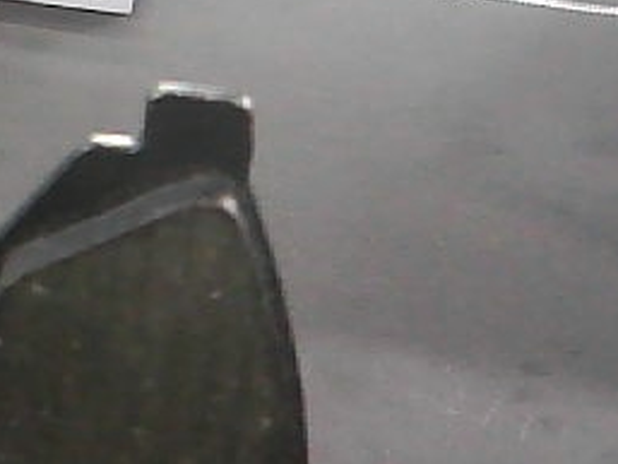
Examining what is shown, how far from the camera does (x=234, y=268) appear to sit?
106 mm

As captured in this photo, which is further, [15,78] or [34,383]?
[15,78]

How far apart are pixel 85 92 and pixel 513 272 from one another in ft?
1.059

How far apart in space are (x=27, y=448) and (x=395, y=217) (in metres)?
0.717

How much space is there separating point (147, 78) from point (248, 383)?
80.7cm

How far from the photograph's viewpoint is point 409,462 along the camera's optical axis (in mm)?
578

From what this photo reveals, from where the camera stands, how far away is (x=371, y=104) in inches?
37.03

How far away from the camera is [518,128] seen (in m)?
0.941

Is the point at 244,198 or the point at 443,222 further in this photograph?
the point at 443,222

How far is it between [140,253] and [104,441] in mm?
23

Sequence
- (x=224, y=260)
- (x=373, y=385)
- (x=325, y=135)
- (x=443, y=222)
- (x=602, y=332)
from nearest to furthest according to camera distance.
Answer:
(x=224, y=260)
(x=373, y=385)
(x=602, y=332)
(x=443, y=222)
(x=325, y=135)

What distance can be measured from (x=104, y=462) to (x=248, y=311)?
0.020 meters

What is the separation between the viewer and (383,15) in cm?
110.2

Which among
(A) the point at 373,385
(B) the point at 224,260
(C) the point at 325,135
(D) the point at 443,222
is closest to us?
(B) the point at 224,260

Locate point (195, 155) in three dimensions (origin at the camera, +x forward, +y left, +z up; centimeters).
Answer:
(11.7, 1.1, 0.8)

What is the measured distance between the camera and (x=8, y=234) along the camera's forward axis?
10.7 cm

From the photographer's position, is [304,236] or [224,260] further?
[304,236]

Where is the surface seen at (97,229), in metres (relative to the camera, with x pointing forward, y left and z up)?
(0.116, 0.021, 0.000)

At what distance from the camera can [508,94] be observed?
0.983 metres

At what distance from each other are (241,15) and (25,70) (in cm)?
29.0

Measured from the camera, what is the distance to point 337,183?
2.735 feet

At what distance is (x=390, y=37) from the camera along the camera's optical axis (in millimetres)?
1055

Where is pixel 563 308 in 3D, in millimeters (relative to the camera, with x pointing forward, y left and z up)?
(745, -151, -47)
